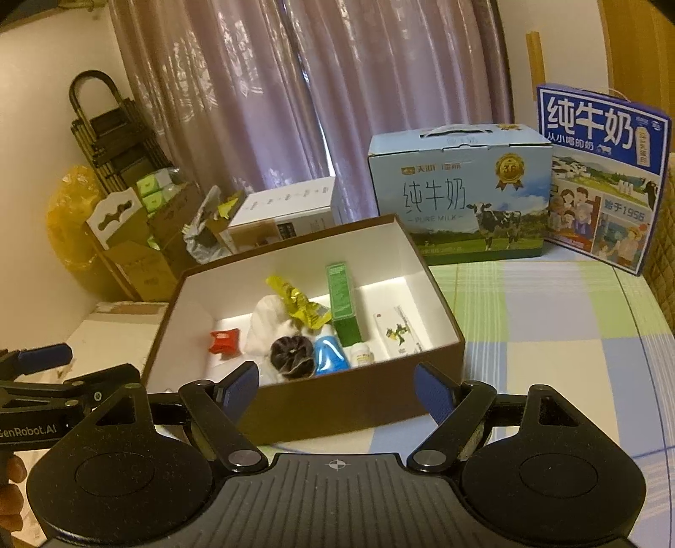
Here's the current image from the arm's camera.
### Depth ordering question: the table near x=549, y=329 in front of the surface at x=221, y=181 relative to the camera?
Yes

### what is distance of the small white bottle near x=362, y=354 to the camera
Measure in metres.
0.376m

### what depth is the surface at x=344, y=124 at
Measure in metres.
1.279m

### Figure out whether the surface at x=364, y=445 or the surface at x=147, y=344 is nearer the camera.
The surface at x=364, y=445

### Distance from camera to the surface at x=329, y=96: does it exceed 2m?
No

